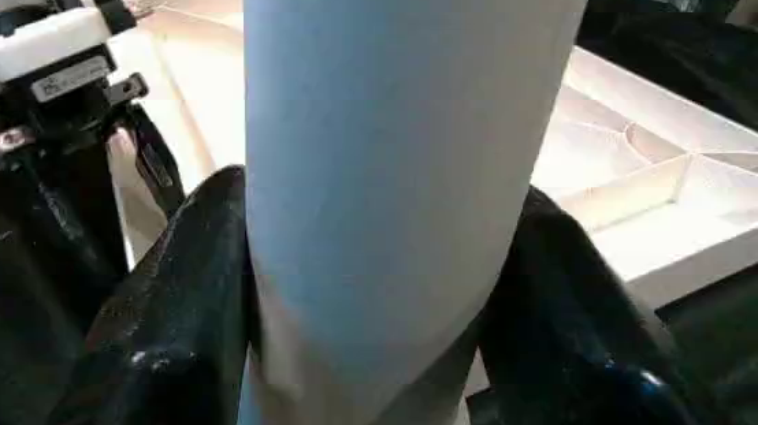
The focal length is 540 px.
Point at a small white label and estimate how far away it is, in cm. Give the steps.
Location: (90, 69)
Endpoints: (35, 94), (106, 63)
Span in the image = sqrt((106 - 35)^2 + (94 - 63)^2) = 77 px
Actual span: about 3.9 cm
Distance = focal length * actual span / span in the image = 540 * 3.9 / 77 = 27.4 cm
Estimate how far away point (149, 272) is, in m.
0.073
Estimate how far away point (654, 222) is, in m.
0.299
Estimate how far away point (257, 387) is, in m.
0.091
